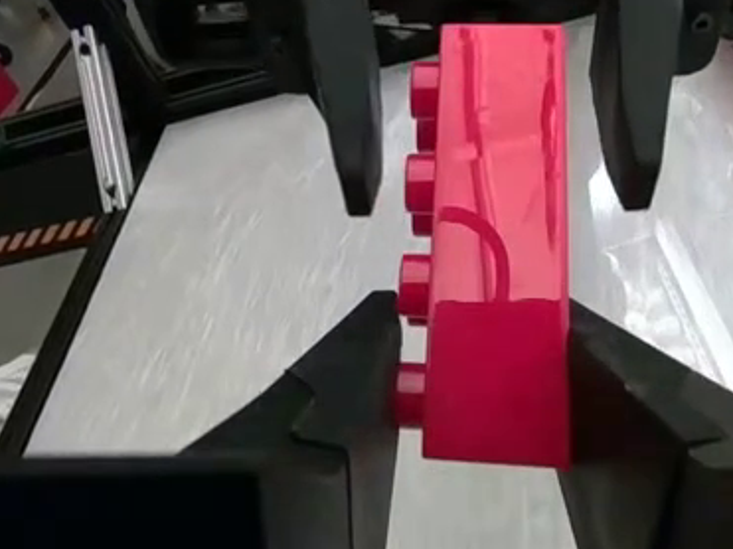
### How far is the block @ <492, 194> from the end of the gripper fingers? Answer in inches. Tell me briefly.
The distance from the fingertips to the block @ <492, 194> is 1.0 in.

